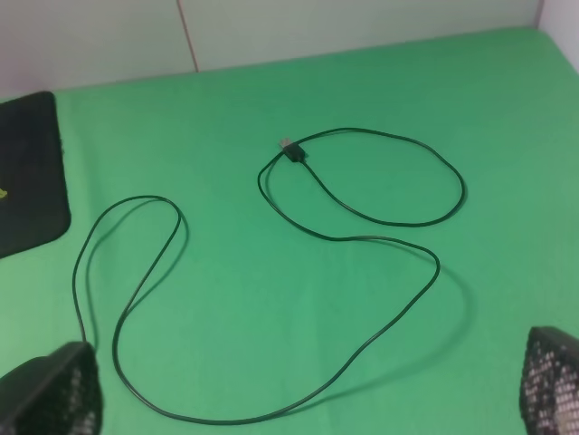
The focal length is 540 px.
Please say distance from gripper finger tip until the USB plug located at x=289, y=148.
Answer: 0.412 m
